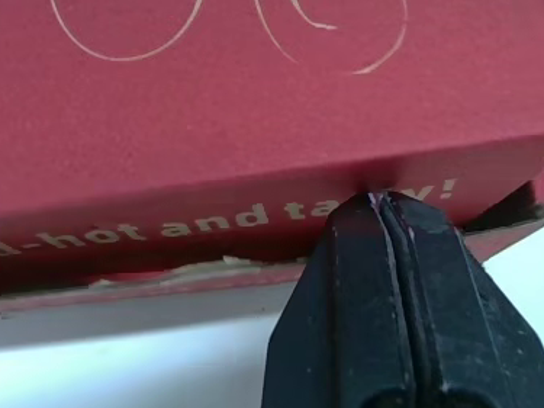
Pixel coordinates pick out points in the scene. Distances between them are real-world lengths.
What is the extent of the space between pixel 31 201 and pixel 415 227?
0.190ft

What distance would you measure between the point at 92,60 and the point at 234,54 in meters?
0.024

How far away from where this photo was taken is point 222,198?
9.2cm

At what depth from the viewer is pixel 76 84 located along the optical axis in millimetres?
96

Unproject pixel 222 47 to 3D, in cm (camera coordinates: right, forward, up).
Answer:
(-0.8, 9.5, 2.6)

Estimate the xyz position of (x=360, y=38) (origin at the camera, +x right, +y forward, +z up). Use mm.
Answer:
(15, 92, 27)

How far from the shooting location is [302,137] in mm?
87

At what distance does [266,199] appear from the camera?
0.312 feet

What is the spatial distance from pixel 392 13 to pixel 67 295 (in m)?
0.081

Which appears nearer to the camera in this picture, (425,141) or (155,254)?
(425,141)

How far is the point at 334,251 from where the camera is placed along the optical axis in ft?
0.259

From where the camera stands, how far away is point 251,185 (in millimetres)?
88

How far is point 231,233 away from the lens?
0.364 feet

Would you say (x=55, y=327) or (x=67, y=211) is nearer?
(x=67, y=211)

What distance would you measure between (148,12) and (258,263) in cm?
4.9

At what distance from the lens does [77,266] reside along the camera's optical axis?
0.388 ft

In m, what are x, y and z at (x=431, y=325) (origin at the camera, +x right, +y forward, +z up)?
(0.017, 0.062, -0.013)

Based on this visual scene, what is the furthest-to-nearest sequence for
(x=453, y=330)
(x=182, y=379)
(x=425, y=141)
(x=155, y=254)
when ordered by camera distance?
(x=182, y=379)
(x=155, y=254)
(x=425, y=141)
(x=453, y=330)

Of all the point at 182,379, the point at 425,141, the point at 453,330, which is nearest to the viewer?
the point at 453,330

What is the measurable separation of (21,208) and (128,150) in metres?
0.018

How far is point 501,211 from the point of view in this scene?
0.115m

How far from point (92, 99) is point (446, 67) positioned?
5.8cm

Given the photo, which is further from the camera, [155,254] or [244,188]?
[155,254]
